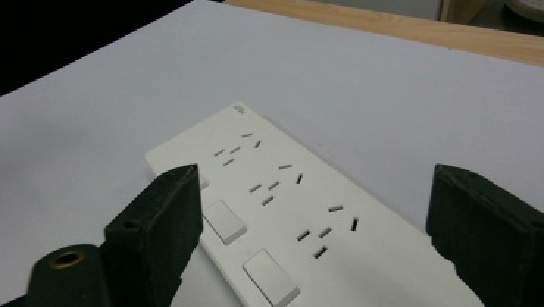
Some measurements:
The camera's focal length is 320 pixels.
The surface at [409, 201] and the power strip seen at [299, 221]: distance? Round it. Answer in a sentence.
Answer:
The vector from the surface at [409, 201] to the power strip seen at [299, 221] has a length of 7 cm.
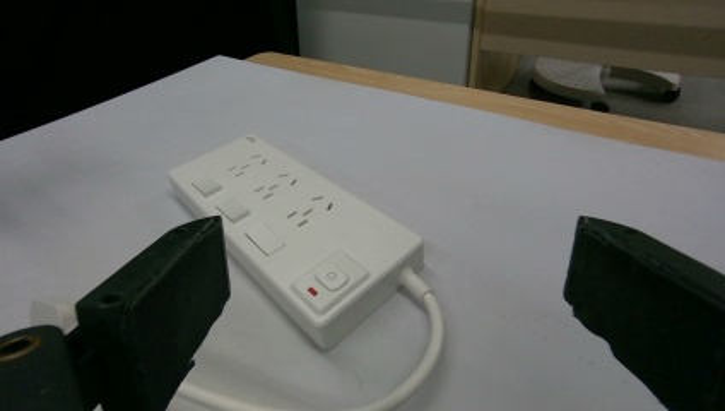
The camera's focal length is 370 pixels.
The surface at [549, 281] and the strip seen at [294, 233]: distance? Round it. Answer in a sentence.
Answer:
The vector from the surface at [549, 281] to the strip seen at [294, 233] has a length of 16 cm.
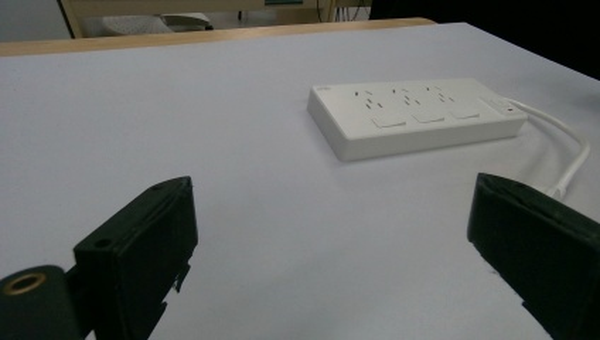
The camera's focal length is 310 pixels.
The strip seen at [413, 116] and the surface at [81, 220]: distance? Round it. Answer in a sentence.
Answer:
The vector from the strip seen at [413, 116] to the surface at [81, 220] has a length of 27 cm.
